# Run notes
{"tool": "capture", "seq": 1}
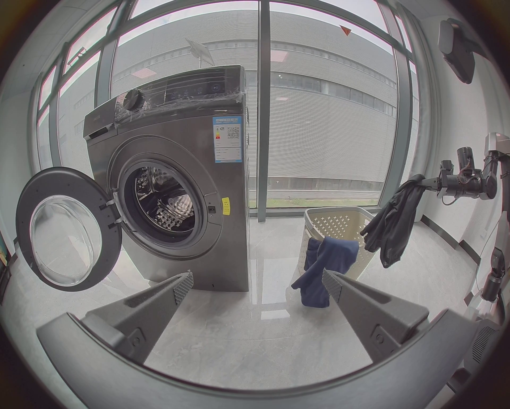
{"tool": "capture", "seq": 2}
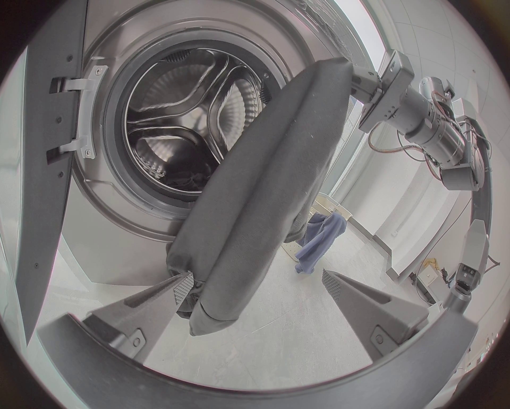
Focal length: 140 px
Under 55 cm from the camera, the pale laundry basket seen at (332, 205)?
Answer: No
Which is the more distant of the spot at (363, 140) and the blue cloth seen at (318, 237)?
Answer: spot at (363, 140)
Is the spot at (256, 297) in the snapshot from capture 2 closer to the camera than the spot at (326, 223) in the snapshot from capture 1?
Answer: Yes
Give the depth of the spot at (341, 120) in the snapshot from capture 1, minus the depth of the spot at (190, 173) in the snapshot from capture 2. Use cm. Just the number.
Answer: 53.1
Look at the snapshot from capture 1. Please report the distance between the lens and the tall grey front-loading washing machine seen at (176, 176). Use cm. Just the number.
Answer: 33.8
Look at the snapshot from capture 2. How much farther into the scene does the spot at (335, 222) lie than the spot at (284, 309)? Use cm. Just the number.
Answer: 9.8
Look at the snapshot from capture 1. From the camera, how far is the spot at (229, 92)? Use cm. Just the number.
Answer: 24.5
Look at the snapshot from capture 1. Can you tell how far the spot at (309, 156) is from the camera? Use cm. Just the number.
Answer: 107.8
